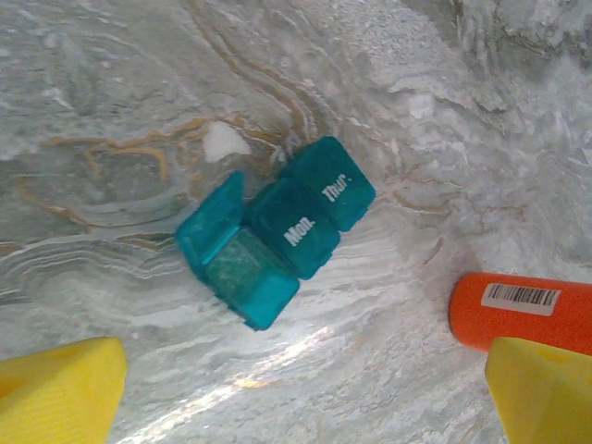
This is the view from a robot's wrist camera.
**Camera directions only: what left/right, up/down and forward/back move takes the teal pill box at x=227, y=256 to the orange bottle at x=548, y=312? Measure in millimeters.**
158 mm right; 34 mm down; 47 mm forward

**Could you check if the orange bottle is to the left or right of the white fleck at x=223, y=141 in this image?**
right

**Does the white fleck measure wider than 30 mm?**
no

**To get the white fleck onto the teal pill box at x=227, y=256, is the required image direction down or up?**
down

